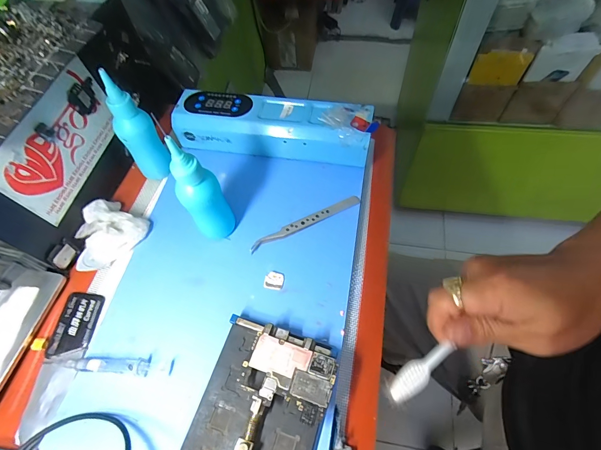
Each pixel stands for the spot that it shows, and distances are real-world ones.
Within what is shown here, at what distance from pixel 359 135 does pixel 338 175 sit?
0.048 meters

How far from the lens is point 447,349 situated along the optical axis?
23.0cm

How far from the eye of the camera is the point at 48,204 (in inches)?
11.32

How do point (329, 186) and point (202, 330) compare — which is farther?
point (329, 186)

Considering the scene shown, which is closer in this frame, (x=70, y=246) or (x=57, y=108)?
(x=57, y=108)

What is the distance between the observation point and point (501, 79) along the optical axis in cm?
73.0

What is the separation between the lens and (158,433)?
248mm

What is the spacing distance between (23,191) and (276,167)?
220 mm

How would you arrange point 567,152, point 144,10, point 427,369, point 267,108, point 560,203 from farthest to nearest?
point 560,203
point 567,152
point 144,10
point 267,108
point 427,369

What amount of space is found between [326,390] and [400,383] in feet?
0.171

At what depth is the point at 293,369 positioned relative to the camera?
0.795 feet

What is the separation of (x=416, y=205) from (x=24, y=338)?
3.735 ft

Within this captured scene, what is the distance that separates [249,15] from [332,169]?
4.253 feet

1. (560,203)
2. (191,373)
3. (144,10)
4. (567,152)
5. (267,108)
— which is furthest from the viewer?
(560,203)

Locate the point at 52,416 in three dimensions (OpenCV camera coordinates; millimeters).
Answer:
(-193, 149, 257)

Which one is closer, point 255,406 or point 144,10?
point 255,406

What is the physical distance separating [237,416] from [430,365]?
0.471 feet

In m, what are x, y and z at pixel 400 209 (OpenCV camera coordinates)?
(0.370, -0.057, 1.218)

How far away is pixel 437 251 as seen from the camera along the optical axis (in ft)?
3.867

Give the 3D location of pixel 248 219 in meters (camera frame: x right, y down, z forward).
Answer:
(-0.052, -0.006, 0.330)

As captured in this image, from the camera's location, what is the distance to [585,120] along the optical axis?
31.36 inches

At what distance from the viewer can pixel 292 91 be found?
1.845 meters

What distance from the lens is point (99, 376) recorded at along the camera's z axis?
0.266m
